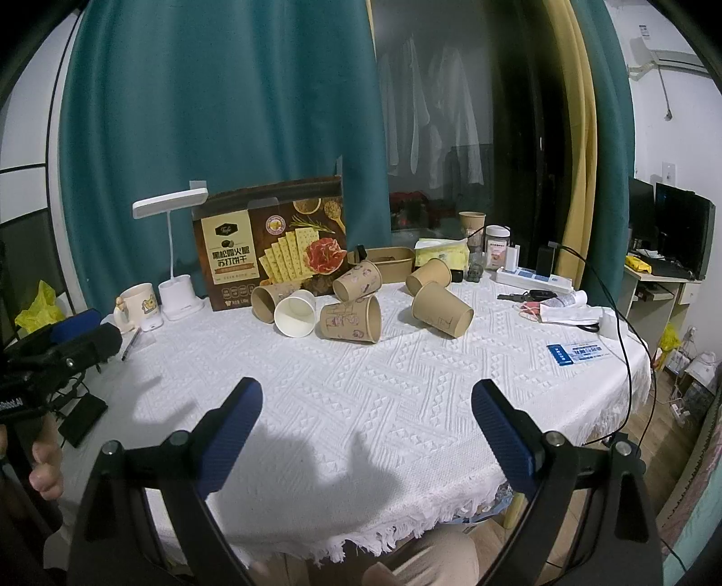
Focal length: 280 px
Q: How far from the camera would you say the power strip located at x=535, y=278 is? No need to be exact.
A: 21 inches
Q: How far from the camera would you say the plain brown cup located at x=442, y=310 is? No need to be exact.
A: 16 inches
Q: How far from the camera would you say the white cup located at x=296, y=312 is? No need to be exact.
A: 18 inches
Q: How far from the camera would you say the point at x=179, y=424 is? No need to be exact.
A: 11 inches
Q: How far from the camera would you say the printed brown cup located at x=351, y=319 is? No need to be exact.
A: 16 inches
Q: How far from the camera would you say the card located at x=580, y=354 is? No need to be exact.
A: 13 inches
